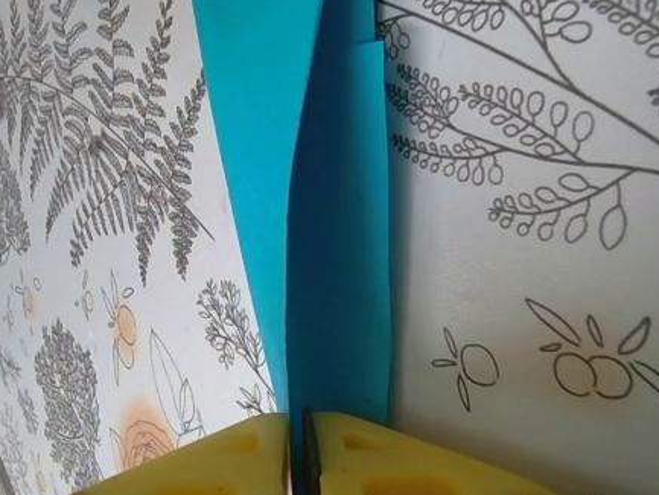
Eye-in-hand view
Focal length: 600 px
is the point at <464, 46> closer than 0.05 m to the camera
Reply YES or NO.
NO.
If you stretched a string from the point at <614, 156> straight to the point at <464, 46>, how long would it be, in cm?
Estimated: 2.3 cm.
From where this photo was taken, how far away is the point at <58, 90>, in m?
Somewhere near 0.173 m.
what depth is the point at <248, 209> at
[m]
Roughly 0.105 m.
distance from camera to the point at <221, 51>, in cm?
Approximately 10.5 cm.
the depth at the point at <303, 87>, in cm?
I'd estimate 9.1 cm.
